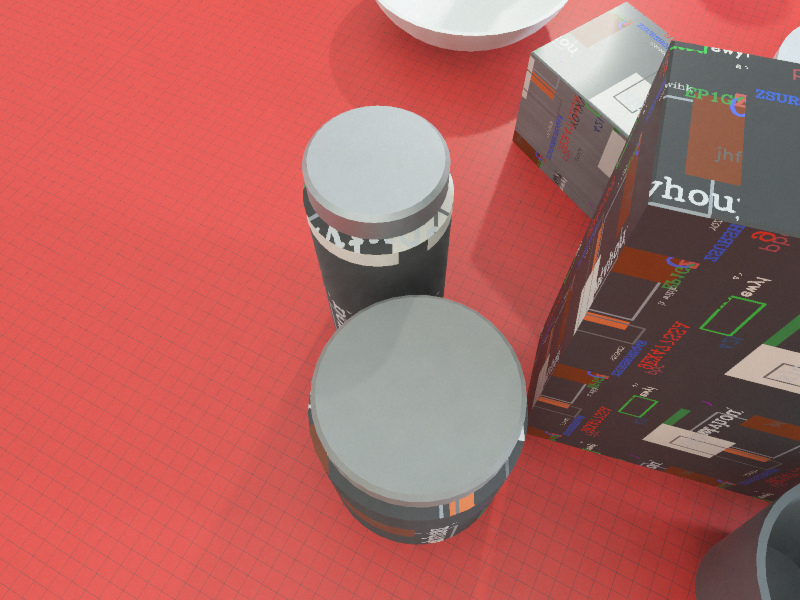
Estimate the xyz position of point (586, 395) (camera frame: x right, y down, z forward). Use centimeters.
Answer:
(7.6, 3.9, 25.7)

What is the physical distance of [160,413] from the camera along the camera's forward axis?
0.331 m

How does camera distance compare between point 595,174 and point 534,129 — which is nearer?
point 595,174

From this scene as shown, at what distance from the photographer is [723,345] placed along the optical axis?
19.3 cm

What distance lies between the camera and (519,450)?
0.236 metres

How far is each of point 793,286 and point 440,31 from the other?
303 mm

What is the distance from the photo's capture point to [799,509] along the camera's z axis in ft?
0.834

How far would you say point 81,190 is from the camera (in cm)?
39.9

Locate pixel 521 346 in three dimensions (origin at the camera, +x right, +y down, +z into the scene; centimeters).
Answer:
(6.7, 2.6, 34.5)

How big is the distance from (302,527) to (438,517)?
0.104 m

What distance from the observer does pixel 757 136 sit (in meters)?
0.156

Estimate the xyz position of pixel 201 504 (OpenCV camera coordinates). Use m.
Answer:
(-0.098, 0.101, 0.309)

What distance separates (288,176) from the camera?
1.317 feet

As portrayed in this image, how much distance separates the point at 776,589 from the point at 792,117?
0.751 ft

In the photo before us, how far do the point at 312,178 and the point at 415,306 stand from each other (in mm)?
62

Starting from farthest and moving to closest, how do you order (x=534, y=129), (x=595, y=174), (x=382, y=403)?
(x=534, y=129) > (x=595, y=174) > (x=382, y=403)

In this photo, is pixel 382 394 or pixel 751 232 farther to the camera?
pixel 382 394

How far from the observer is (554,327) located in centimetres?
28.3

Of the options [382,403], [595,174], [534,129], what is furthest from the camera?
[534,129]

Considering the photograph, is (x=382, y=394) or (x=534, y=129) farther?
(x=534, y=129)

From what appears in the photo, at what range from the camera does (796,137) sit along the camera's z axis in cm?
15.6

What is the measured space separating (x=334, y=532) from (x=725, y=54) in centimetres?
25.2

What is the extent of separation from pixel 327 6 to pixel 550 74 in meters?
0.214
